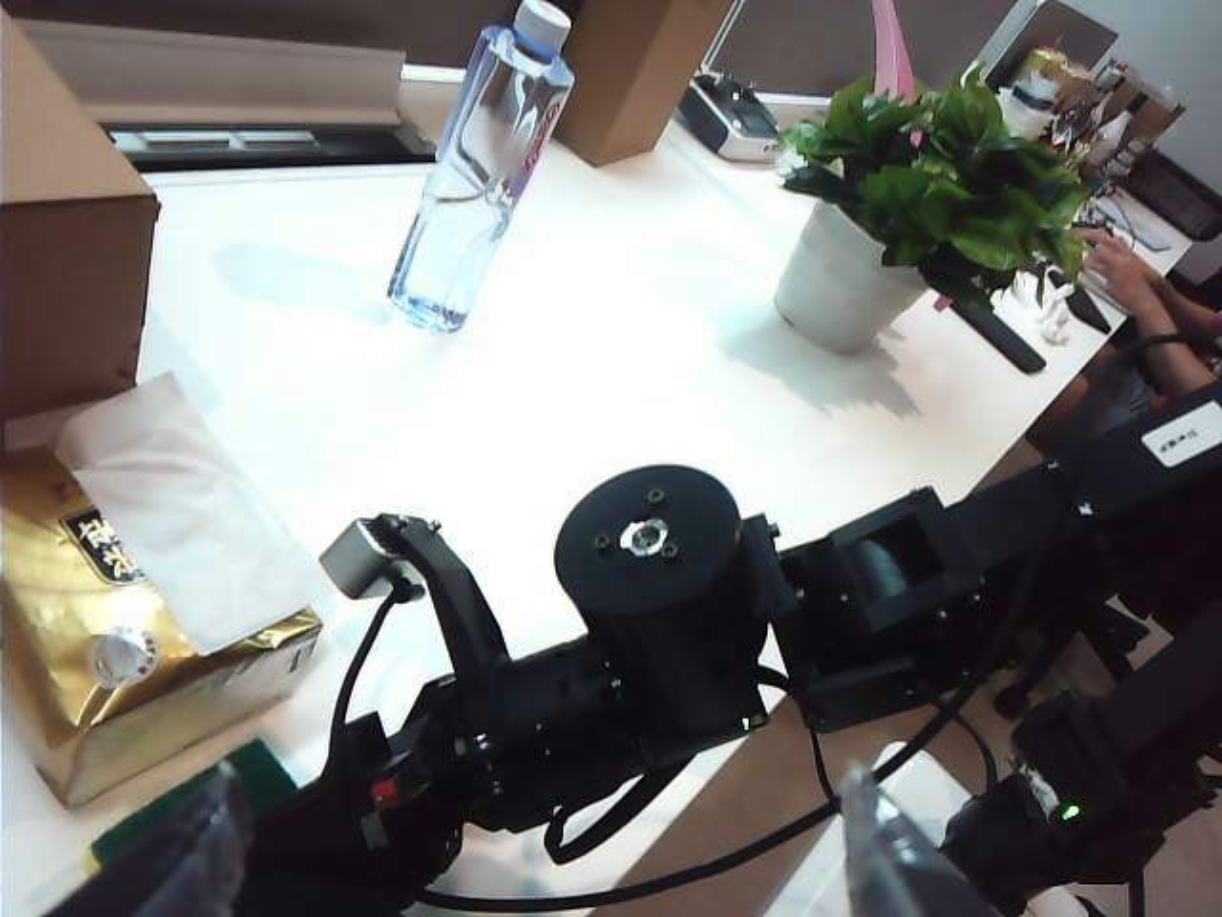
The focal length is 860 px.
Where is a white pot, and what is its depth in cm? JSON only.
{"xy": [837, 295], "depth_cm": 88.2}
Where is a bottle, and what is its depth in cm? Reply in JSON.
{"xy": [520, 77], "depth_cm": 52.1}
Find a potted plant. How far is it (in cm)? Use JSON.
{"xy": [944, 201], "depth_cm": 76.6}
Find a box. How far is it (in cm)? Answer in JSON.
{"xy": [79, 211], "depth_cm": 31.3}
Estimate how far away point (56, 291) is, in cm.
32.9
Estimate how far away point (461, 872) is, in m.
0.385
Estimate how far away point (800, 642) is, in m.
0.297
